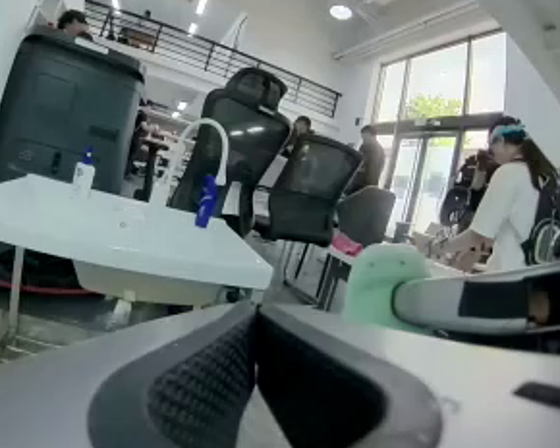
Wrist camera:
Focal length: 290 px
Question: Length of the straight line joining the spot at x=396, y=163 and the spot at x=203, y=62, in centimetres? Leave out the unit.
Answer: 488.9

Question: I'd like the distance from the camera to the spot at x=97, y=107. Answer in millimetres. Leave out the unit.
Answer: 935

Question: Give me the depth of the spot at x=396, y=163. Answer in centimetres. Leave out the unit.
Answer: 624.9

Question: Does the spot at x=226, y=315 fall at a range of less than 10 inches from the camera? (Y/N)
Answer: Y.

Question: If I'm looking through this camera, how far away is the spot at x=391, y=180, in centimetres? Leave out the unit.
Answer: 636.1

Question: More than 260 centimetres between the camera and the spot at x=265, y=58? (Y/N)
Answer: Y.

